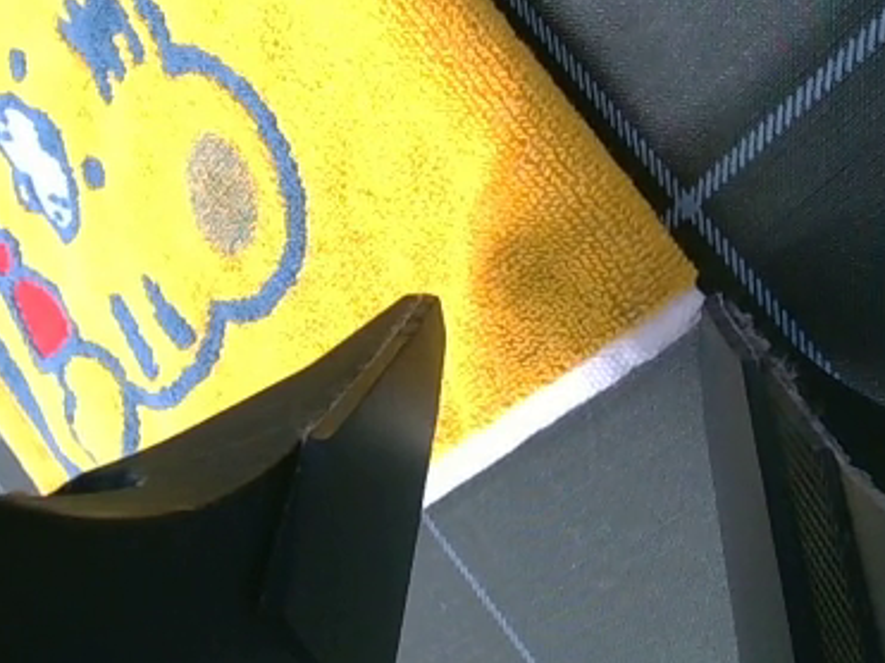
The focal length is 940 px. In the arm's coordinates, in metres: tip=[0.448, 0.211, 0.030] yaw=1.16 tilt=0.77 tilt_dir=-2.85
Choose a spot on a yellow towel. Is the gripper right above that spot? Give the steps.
Yellow towel: pixel (170, 96)
Where the gripper would land: (595, 298)
Gap right in the picture ≈ -0.112 m
Gap up in the picture ≈ 0.021 m
Picture right, in the arm's axes = (cos(yaw), sin(yaw)) = (cos(1.16), sin(1.16)) = (0.399, 0.917)
Picture up, in the arm's axes = (-sin(yaw), cos(yaw)) = (-0.917, 0.399)
Move = gap right * picture right + gap up * picture up = -0.112 * (0.399, 0.917) + 0.021 * (-0.917, 0.399) = (-0.064, -0.094) m
New position = tip + move = (0.448, 0.211) + (-0.064, -0.094) = (0.384, 0.117) m
Length of the move = sqrt((-0.064)^2 + (-0.094)^2) = 0.114 m
Lined up (within 0.02 m)? 0.114 >= 0.02, so no
